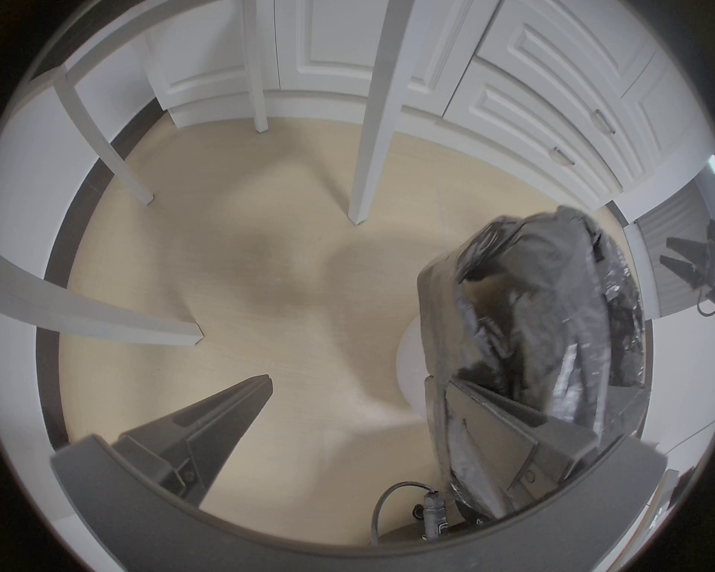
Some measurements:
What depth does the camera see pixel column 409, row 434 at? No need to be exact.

25 centimetres

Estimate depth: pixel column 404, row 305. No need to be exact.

30 centimetres

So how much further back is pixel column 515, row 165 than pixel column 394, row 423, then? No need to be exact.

19 centimetres

